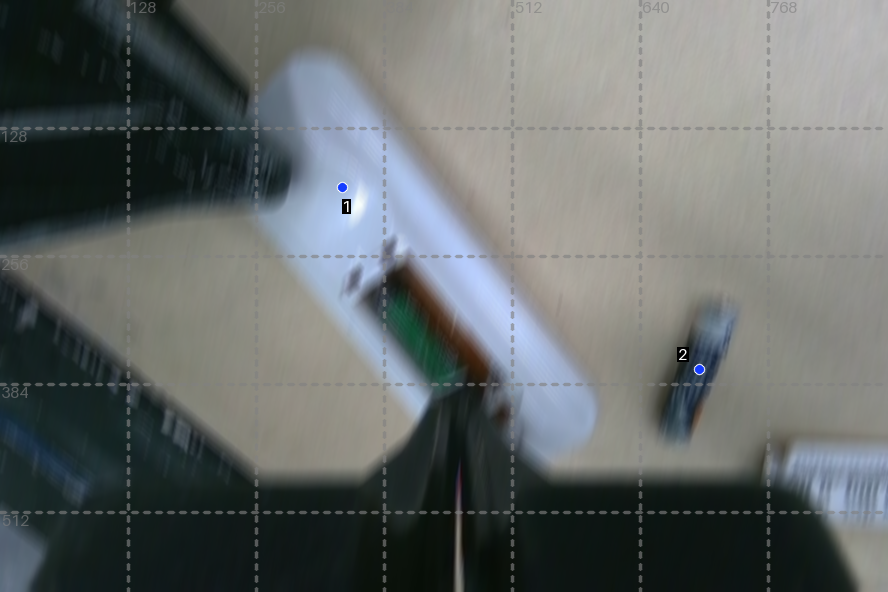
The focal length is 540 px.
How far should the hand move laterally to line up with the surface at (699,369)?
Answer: 0.066m to the right
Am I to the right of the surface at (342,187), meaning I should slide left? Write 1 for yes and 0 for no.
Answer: 1
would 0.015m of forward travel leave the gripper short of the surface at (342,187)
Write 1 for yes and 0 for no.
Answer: 1
